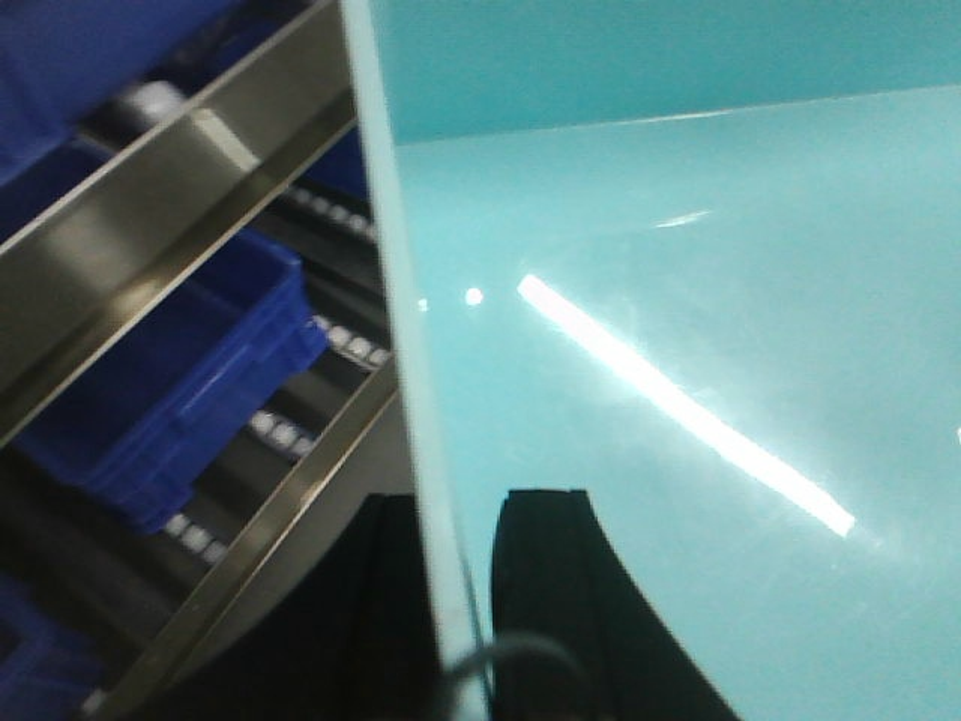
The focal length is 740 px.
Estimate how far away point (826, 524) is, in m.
0.195
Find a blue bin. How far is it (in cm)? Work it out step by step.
Position in the image: (147, 451)
Edges: (83, 488), (299, 271)
Size in pixels = √((299 - 83)² + (488 - 271)²) = 306 px
Actual size ≈ 30.8 cm
Distance = focal length · actual size / size in pixels = 740 · 30.8 / 306 = 74.5 cm
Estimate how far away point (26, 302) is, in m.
0.413
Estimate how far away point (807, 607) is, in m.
0.184
